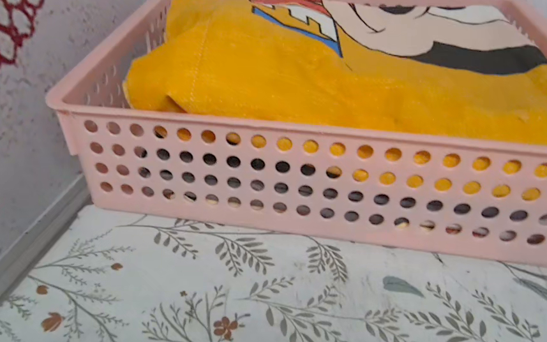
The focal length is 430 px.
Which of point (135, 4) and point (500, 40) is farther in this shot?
point (135, 4)

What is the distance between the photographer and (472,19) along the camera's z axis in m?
0.37

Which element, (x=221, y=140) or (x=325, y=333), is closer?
(x=325, y=333)

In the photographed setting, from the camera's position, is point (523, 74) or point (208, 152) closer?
point (208, 152)

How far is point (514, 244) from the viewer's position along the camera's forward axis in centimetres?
25.5

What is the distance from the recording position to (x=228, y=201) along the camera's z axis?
26.4 cm

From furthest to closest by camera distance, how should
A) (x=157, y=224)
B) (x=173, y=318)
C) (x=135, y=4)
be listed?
(x=135, y=4), (x=157, y=224), (x=173, y=318)

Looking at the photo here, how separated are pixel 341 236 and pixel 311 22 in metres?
0.16

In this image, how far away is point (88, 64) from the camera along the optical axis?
0.960 feet

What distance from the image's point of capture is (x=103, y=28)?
0.41 meters

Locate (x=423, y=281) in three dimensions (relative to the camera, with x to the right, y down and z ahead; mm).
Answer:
(83, 58, 250)

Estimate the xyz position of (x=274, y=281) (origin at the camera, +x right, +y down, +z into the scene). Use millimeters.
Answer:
(-1, 59, 244)

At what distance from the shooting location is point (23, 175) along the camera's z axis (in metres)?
0.33

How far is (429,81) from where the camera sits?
27.5 centimetres

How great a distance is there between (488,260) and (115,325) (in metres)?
0.22

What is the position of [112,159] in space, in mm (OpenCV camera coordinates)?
(-102, -7, 262)

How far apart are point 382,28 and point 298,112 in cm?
16.3

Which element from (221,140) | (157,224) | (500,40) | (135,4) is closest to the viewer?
(221,140)

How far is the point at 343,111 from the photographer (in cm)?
24.8

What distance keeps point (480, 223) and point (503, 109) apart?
5.9 cm

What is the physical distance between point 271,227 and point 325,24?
0.554ft

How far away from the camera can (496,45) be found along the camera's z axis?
33.0cm

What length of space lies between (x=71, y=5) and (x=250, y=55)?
8.36 inches
